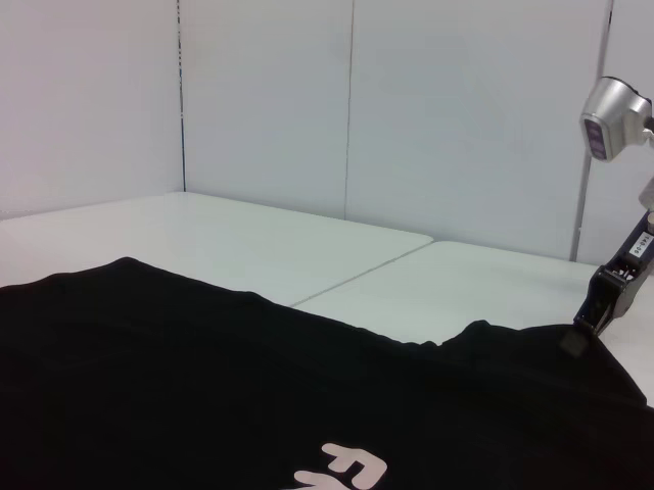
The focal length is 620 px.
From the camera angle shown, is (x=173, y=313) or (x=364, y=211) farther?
(x=364, y=211)

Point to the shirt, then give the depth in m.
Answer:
(205,379), 0.487 m

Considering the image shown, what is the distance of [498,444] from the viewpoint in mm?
412

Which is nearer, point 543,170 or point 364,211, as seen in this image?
point 543,170

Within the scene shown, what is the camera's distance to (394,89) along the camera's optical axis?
94.2cm

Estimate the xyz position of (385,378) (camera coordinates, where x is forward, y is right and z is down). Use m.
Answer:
(0.495, 0.052, 0.103)

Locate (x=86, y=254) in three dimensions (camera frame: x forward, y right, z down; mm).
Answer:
(801, -299, 7)

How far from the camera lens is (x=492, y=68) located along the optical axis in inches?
33.78

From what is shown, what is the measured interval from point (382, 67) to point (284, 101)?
19.1 cm

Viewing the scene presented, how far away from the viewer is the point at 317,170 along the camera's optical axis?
3.446 feet

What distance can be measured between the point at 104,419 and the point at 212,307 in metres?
0.208

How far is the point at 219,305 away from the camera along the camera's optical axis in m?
0.630

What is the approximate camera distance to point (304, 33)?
1.006 metres

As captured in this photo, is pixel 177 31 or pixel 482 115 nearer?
pixel 482 115

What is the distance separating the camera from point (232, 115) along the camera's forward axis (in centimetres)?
112.3

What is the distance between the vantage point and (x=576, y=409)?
448 millimetres

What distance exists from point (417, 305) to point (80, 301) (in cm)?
34.8

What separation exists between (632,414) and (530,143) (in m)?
0.487
